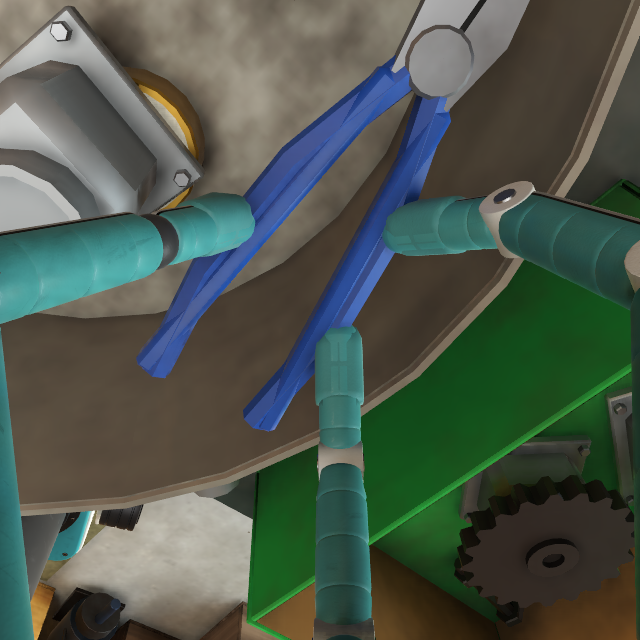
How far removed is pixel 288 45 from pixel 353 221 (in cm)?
8.9

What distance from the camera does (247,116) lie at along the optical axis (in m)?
0.29

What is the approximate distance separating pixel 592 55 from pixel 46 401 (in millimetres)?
281

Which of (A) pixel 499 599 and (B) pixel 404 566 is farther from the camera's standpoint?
(B) pixel 404 566

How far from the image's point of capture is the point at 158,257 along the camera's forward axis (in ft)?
0.41

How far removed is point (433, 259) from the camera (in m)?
0.24

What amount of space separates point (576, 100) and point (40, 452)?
10.55 inches

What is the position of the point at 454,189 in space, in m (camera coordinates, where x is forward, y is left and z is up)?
(0.239, -0.055, 0.054)

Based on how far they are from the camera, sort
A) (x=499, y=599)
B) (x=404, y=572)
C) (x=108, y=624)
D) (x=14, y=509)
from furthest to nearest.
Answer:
(x=108, y=624) → (x=404, y=572) → (x=499, y=599) → (x=14, y=509)

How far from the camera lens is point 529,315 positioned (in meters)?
0.30

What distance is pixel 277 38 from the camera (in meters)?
0.27

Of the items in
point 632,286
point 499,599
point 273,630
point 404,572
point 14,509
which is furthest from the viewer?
point 404,572

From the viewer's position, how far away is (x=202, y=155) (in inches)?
11.29

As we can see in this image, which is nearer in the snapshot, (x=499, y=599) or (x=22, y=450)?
(x=22, y=450)

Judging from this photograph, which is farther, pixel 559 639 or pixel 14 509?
pixel 559 639

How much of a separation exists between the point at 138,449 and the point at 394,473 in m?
0.13

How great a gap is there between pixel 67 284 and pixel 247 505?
0.37 meters

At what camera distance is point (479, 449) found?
272mm

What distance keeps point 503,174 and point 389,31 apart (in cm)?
10.4

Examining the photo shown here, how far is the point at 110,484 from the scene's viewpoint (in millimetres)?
262

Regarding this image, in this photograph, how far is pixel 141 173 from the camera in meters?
0.24

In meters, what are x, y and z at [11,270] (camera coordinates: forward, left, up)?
(0.092, 0.049, 0.008)

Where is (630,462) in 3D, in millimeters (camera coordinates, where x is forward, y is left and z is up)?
(416, -222, -102)
